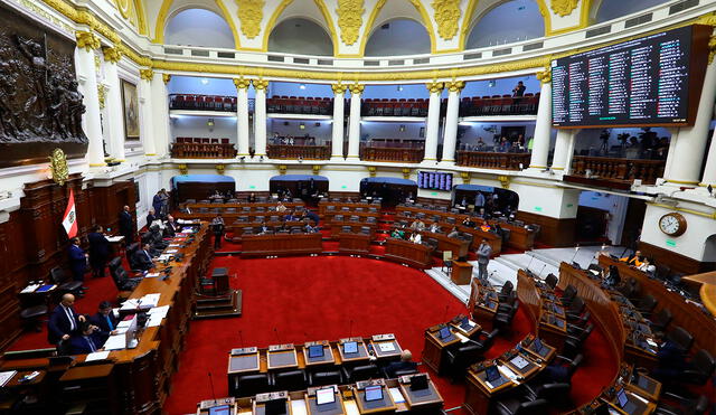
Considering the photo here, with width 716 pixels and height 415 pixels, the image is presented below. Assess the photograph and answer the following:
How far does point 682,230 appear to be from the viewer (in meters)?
10.4

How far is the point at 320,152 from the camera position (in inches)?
833

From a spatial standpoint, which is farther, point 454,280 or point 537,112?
point 537,112

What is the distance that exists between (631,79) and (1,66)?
54.5 ft

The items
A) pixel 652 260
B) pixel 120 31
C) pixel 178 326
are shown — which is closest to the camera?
pixel 178 326

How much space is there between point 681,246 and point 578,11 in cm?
967

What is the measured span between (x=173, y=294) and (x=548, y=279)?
32.5 feet

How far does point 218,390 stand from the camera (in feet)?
20.8

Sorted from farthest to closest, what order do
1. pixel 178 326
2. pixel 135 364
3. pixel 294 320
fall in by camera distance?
pixel 294 320 > pixel 178 326 > pixel 135 364

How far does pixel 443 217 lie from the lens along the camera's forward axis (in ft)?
53.8

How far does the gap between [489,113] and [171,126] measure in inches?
728

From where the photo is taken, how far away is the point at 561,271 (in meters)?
11.3

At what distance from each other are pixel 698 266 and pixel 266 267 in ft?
44.0

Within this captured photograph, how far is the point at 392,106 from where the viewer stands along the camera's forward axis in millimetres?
21125

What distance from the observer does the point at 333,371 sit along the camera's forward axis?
20.5 ft

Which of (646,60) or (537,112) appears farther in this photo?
(537,112)

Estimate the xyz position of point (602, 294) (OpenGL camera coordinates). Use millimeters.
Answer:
(6242, -2228, -8836)

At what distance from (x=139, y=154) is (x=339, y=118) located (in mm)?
10774

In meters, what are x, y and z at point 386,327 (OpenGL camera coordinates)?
(0.73, -3.05, -8.82)

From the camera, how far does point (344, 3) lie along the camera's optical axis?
19219 mm

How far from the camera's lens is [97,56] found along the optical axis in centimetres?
1209

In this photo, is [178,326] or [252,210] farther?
[252,210]

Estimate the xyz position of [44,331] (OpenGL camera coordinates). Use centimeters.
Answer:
(-695, -275, -766)
